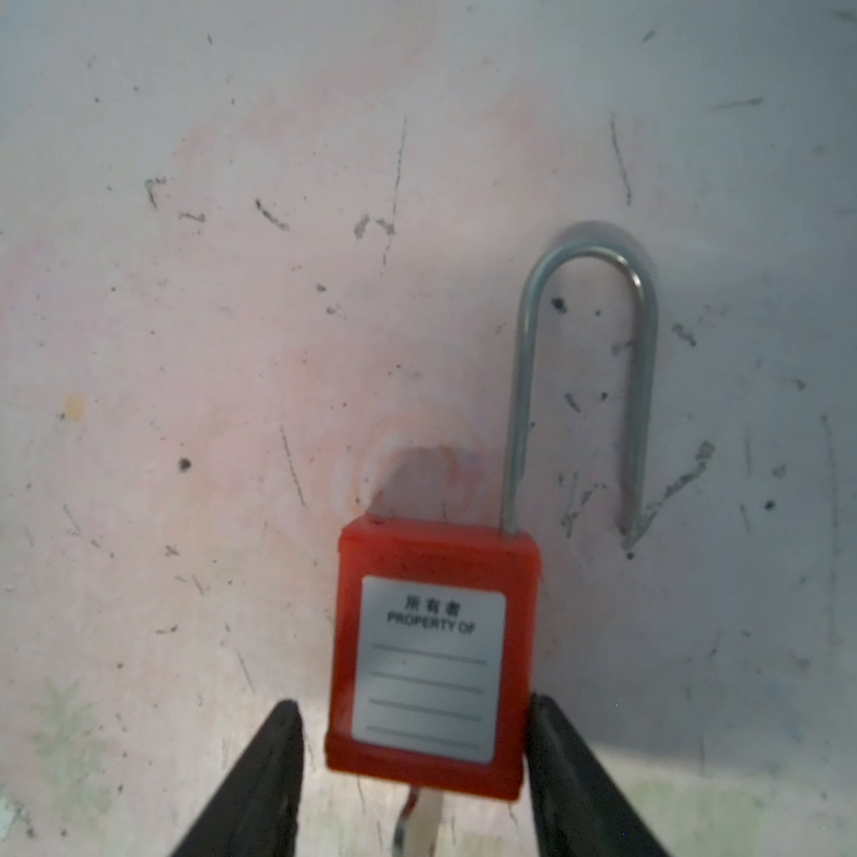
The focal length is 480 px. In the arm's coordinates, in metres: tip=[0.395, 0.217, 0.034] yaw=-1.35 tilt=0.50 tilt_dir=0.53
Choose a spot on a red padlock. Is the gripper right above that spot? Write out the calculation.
Red padlock: at (429, 652)
Spot straight below the gripper: (401, 724)
Error right in the picture ≈ 0.006 m
Error up in the picture ≈ 0.015 m
Picture right, in the arm's axes = (cos(yaw), sin(yaw)) = (cos(-1.35), sin(-1.35)) = (0.219, -0.976)
Picture up, in the arm's axes = (-sin(yaw), cos(yaw)) = (0.976, 0.219)
Move = error right × picture right + error up × picture up = 0.006 × (0.219, -0.976) + 0.015 × (0.976, 0.219) = (0.016, -0.003) m
New position = tip + move = (0.395, 0.217) + (0.016, -0.003) = (0.411, 0.214) m
Length of the move = √(0.016² + (-0.003)²) = 0.016 m
Lined up (within 0.02 m)? 0.016 < 0.02, so yes
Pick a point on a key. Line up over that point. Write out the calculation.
Key: at (415, 823)
Spot straight below the gripper: (401, 724)
Error right in the picture ≈ 0.000 m
Error up in the picture ≈ -0.032 m
Picture right, in the arm's axes = (cos(yaw), sin(yaw)) = (cos(-1.35), sin(-1.35)) = (0.219, -0.976)
Picture up, in the arm's axes = (-sin(yaw), cos(yaw)) = (0.976, 0.219)
Move = error right × picture right + error up × picture up = 0.000 × (0.219, -0.976) + (-0.032) × (0.976, 0.219) = (-0.031, -0.007) m
New position = tip + move = (0.395, 0.217) + (-0.031, -0.007) = (0.364, 0.210) m
Length of the move = √((-0.031)² + (-0.007)²) = 0.032 m
Lined up to begin with (within 0.02 m)? 0.032 ≥ 0.02, so no
